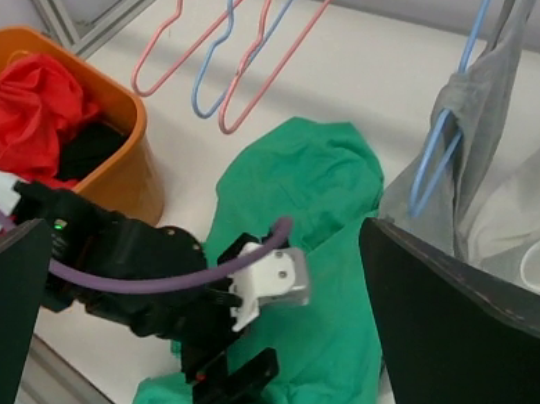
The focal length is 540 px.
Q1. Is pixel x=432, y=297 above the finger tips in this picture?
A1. no

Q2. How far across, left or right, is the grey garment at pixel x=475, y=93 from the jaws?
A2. 149 mm to the right

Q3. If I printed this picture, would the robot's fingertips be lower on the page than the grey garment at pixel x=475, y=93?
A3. yes

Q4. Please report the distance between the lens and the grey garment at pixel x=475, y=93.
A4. 296 mm

